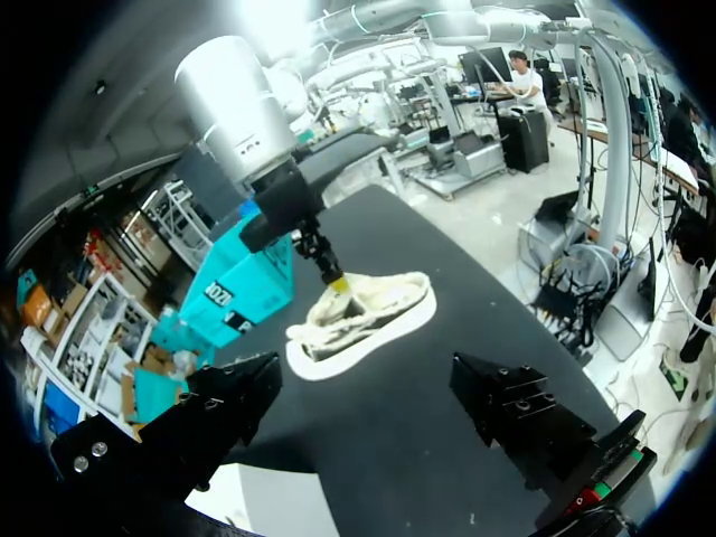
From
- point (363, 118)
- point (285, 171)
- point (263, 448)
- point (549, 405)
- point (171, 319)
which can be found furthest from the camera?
point (363, 118)

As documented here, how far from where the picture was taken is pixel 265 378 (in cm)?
8.8

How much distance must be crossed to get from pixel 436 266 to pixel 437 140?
2.24m

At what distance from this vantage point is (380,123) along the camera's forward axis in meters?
4.28

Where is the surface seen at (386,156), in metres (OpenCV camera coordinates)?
(0.134, -0.757, 1.364)

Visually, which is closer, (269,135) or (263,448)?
(269,135)

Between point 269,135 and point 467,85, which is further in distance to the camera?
point 467,85

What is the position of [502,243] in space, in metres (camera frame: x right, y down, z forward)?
(0.852, -0.200, 1.285)

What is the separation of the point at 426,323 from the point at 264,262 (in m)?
0.37

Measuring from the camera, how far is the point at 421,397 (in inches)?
10.87

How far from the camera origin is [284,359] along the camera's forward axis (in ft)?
1.41

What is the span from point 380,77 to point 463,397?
7.342ft

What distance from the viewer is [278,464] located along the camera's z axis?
27.1cm

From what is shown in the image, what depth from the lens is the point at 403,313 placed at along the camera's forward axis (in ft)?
1.11

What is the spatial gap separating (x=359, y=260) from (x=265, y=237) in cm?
29.3

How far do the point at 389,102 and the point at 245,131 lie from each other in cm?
376.7

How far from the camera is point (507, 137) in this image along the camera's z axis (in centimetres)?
156.0

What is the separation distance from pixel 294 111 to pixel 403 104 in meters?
3.60

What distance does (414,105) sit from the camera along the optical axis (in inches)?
115.49

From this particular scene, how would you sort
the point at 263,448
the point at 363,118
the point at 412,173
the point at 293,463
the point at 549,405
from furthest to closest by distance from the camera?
1. the point at 363,118
2. the point at 412,173
3. the point at 263,448
4. the point at 293,463
5. the point at 549,405

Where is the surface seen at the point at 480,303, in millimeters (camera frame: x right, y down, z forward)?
(176, 43, 331)

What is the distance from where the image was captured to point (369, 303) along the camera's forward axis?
0.38 metres

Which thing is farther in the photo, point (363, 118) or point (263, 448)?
point (363, 118)
